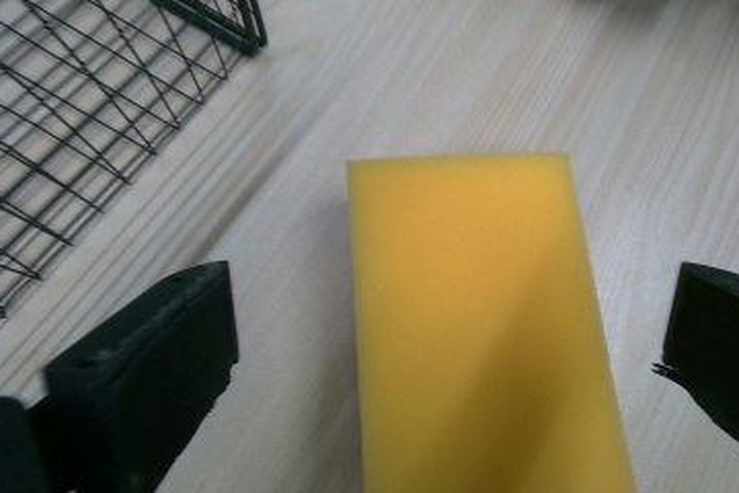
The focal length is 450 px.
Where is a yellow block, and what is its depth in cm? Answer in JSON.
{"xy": [491, 409], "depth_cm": 11.3}
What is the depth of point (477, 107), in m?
0.179
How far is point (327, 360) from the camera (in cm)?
14.5
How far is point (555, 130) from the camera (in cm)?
18.0
